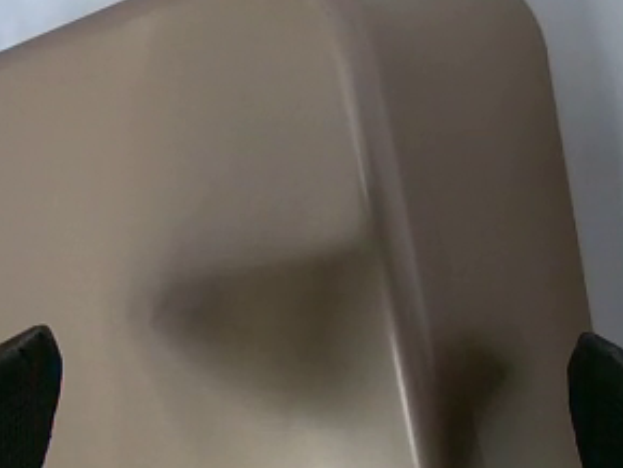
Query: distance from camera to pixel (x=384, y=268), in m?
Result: approximately 0.119 metres
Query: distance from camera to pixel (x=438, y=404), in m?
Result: approximately 0.121 metres
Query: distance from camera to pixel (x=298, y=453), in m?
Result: approximately 0.136 metres
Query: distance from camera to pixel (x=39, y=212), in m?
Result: approximately 0.169 metres
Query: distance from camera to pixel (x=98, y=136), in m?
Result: approximately 0.152 metres
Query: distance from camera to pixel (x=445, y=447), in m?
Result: approximately 0.121 metres
